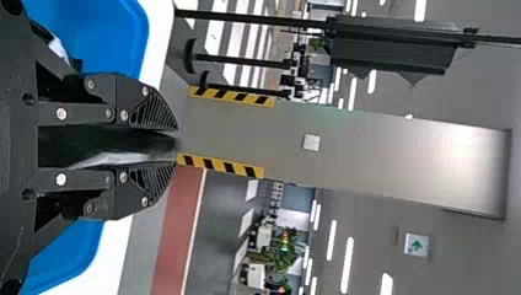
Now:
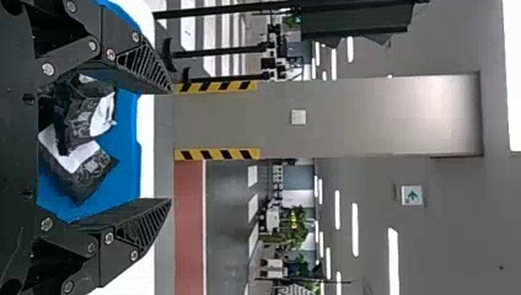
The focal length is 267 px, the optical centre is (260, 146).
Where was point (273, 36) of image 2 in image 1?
[297, 55]
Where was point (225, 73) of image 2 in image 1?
[243, 83]
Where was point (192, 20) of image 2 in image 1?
[220, 24]
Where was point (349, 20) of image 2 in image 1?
[387, 53]
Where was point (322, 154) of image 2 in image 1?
[329, 185]
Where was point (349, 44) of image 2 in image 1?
[372, 76]
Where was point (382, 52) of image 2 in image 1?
[406, 89]
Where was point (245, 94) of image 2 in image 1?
[260, 108]
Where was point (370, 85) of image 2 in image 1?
[392, 123]
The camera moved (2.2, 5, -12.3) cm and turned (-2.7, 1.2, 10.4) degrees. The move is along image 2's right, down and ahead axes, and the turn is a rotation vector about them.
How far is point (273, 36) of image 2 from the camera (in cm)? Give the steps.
In image 1: (297, 55)
Lens distortion: small
With the camera's turn undone = (297, 55) rotated by (2.7, -1.2, -10.4) degrees = (274, 36)
Disparity in x = 274 - 273 = 1 px, too small to triangulate
Depth ~ 965.9 cm
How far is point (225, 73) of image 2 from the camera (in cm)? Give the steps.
In image 1: (243, 83)
Lens distortion: small
With the camera's turn undone = (243, 83) rotated by (2.7, -1.2, -10.4) degrees = (225, 74)
Disparity in y = 74 - 73 = 1 px, too small to triangulate
Depth ~ 435.7 cm
